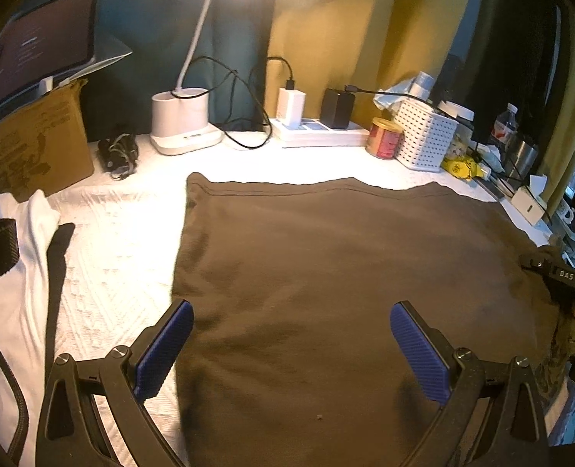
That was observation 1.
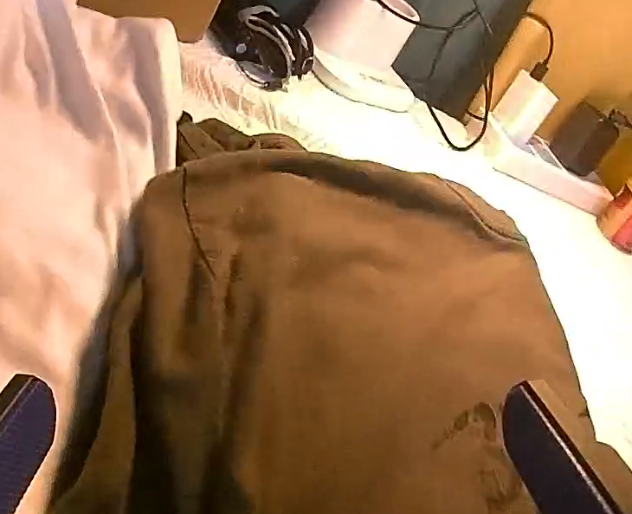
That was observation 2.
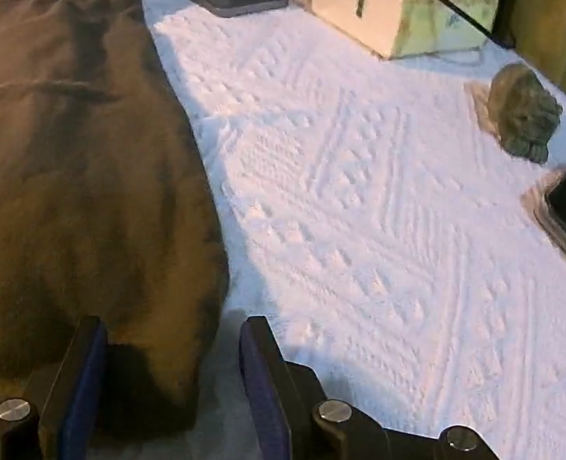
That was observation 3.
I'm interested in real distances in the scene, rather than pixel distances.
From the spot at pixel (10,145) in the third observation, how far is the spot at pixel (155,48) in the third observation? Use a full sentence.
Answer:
The segment joining the spot at pixel (10,145) in the third observation and the spot at pixel (155,48) in the third observation has a length of 0.117 m.
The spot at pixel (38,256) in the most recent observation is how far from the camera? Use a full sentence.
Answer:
Relative to the camera, the spot at pixel (38,256) in the most recent observation sits at a depth of 0.129 m.
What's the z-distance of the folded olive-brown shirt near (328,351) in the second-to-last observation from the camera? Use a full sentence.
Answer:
From where the picture was taken, the folded olive-brown shirt near (328,351) in the second-to-last observation is about 0.186 m away.
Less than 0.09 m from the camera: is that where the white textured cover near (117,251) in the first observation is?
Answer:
No.
